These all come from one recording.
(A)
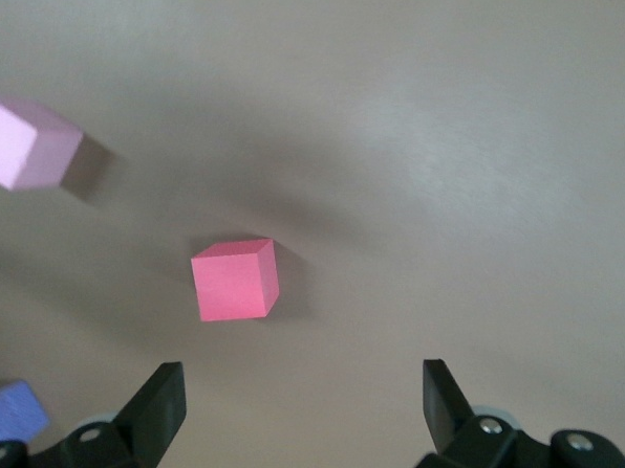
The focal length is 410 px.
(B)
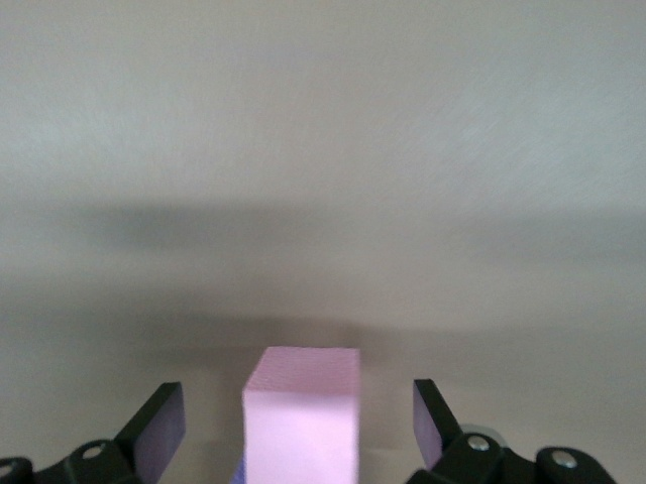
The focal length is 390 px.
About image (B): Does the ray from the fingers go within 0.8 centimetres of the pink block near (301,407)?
No.
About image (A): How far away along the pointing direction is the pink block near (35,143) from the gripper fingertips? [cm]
20.2 centimetres.
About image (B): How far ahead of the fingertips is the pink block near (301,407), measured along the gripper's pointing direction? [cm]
1.5 centimetres.
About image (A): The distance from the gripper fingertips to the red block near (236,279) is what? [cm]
19.6 centimetres.
